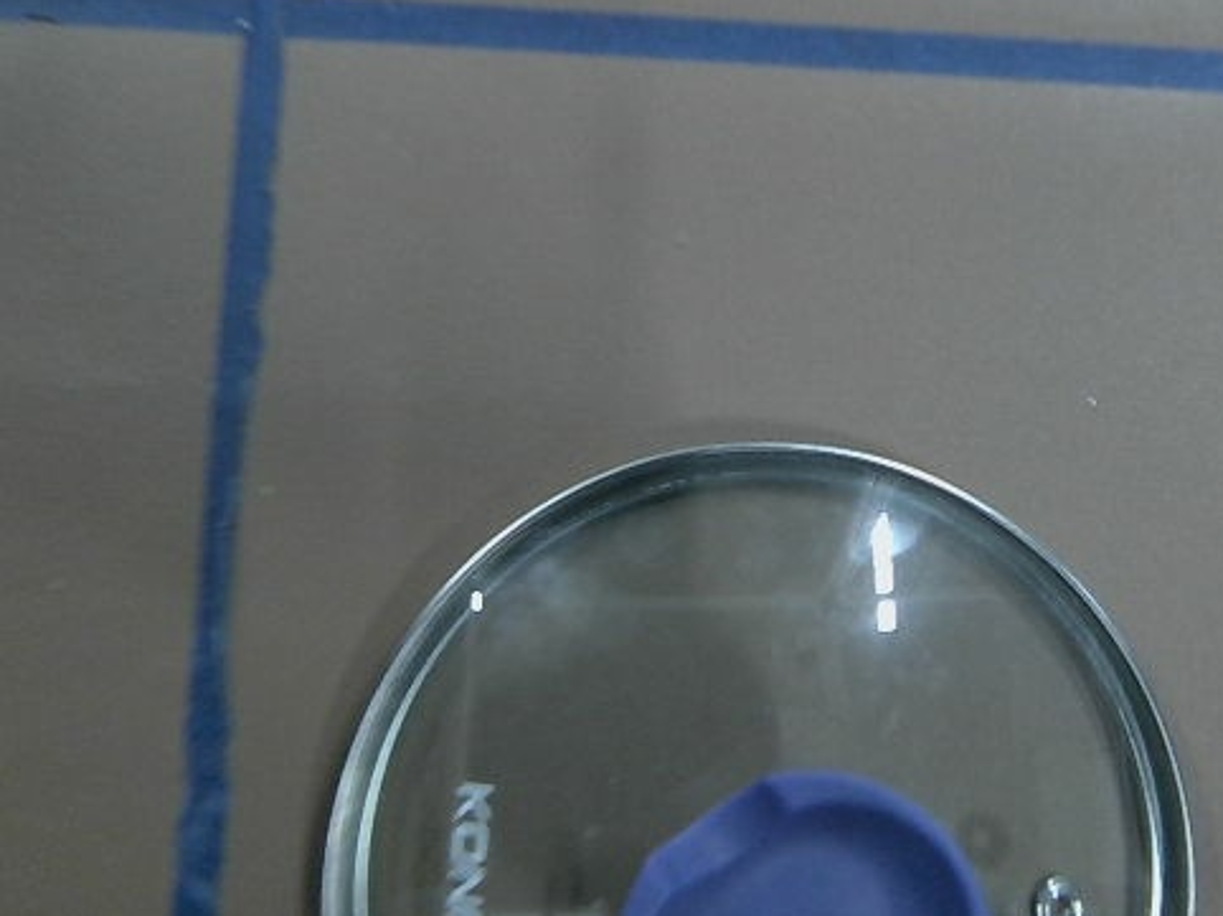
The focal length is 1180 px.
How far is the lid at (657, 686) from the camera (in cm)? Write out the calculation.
Real size ≈ 15.7 cm
Edge pixels: (381, 686), (1143, 686)
Size in pixels = 1143 - 381 = 762 px
Distance from the camera = focal length * real size / size in pixels = 1180 * 15.7 / 762 = 24.3 cm
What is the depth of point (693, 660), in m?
0.24
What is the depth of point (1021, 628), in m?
0.25
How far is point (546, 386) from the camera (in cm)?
25.1
